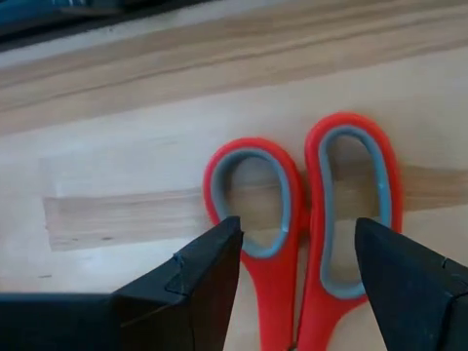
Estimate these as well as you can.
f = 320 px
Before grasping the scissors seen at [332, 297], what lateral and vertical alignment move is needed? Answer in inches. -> right 0.5 / down 1.1
